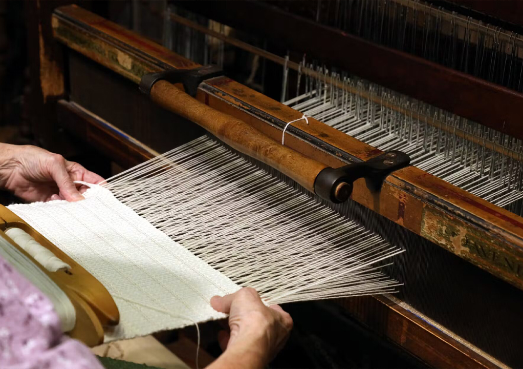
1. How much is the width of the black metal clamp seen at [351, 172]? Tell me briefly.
The black metal clamp seen at [351, 172] is roughly 35 millimetres across.
